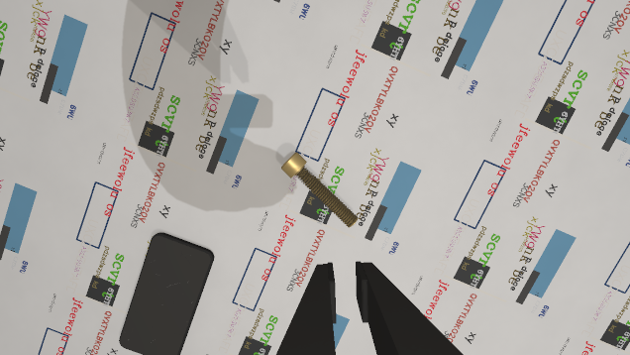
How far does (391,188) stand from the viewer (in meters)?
0.319

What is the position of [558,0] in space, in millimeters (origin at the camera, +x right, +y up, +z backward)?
(250, 182, -291)

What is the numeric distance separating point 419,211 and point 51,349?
0.476 m

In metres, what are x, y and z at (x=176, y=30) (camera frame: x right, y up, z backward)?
(-0.146, 0.155, -0.300)

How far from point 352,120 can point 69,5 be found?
32.0 cm

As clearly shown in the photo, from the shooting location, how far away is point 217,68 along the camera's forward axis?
0.998ft

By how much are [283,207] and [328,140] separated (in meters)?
0.091

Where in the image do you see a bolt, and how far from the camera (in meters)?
(318, 188), 0.302 meters

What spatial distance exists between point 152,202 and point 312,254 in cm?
19.3

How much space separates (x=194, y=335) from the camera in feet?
1.130

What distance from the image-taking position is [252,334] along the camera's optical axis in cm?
34.3

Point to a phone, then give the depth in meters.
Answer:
(165, 296), 0.330 meters

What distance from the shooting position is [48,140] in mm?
316

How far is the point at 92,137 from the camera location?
0.315 metres

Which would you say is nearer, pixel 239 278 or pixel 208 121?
pixel 208 121

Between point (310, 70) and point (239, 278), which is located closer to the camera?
point (310, 70)

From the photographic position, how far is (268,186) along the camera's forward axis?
32.0cm

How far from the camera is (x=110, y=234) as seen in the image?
32.9 centimetres
